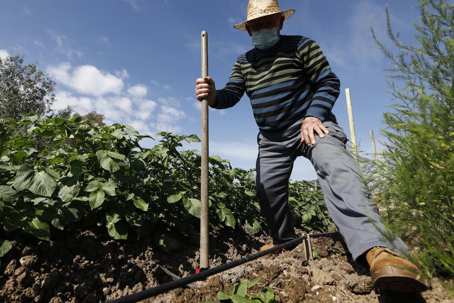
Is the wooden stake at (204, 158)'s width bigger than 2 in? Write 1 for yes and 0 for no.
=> 0
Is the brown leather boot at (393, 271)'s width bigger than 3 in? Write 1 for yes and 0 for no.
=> 1
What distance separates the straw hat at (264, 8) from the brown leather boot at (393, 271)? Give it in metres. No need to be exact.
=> 1.39 m.
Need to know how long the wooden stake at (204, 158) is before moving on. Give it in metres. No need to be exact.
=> 1.04 m.
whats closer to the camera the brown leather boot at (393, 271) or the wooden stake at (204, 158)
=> The brown leather boot.
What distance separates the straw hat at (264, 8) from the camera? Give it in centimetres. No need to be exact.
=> 175 cm.
